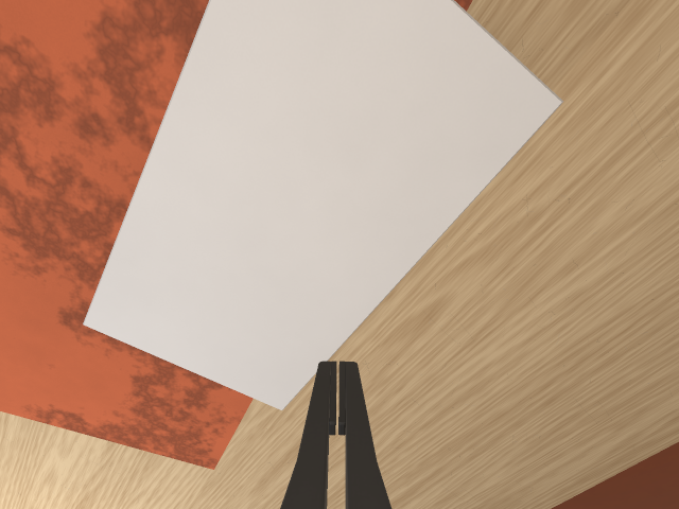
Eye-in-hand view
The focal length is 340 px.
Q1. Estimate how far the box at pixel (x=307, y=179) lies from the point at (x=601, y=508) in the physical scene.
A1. about 2.864 m

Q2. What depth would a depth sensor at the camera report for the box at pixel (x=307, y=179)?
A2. about 0.142 m

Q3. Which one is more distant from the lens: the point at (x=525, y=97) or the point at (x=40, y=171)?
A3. the point at (x=40, y=171)

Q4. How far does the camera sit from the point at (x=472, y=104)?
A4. about 0.127 m

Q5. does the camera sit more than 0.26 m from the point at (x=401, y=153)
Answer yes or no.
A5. no

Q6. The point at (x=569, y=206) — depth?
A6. about 0.195 m

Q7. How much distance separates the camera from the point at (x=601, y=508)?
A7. about 1.999 m

